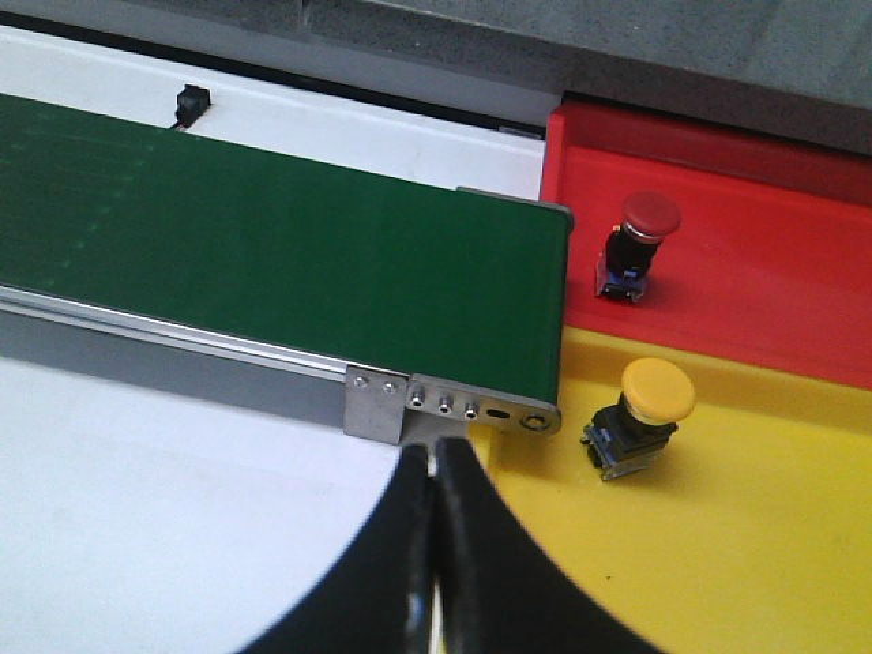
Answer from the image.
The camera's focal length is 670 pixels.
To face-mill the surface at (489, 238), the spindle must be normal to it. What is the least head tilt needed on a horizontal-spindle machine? 89 degrees
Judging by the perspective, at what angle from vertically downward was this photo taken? 39 degrees
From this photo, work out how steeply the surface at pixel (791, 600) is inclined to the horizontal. 1 degree
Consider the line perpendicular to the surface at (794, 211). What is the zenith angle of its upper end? 1 degree
